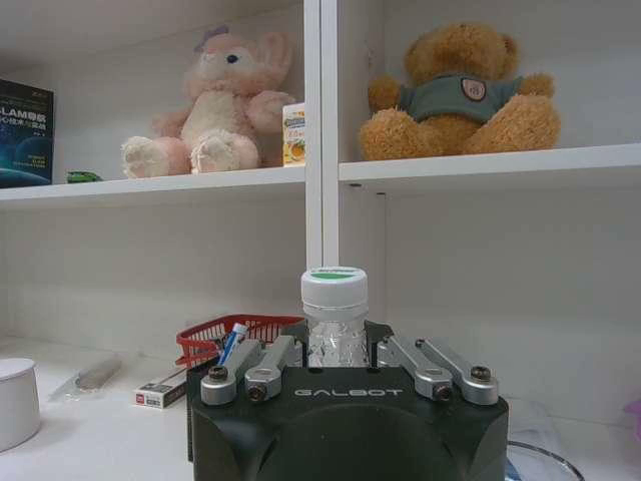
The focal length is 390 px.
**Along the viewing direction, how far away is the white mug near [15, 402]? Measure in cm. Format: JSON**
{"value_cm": 49.9}

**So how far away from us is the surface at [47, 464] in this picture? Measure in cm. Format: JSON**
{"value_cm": 46.2}

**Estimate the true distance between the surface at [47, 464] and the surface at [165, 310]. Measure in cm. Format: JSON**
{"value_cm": 37.3}

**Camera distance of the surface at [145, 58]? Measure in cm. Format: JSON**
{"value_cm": 81.5}

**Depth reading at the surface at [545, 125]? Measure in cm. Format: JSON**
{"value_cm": 37.7}

